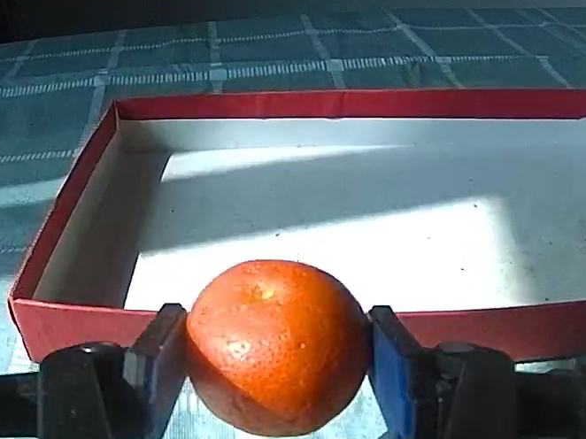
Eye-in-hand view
The physical width of the orange located at 280,341 comes out to 1.4 inches.
From where the picture was taken, the orange located at 280,341 is about 4.7 inches away.
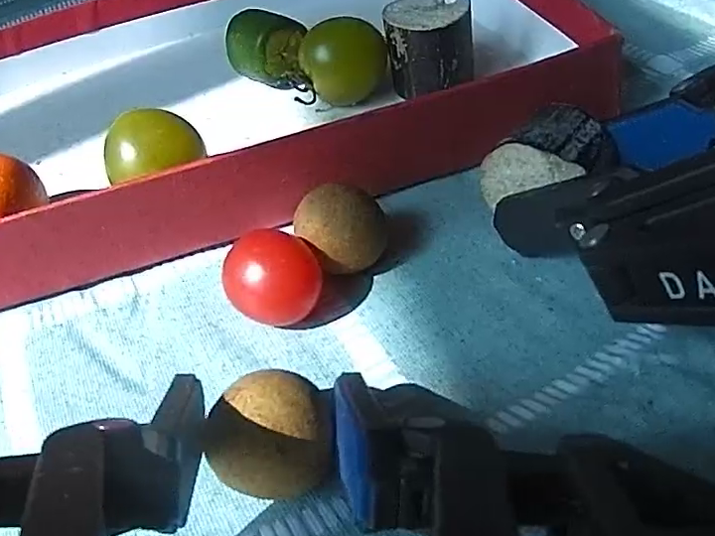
The physical width of the small red tomato located at 270,269 comes out to 1.1 inches.
From where the picture was taken, the small red tomato located at 270,269 is about 7.6 inches away.
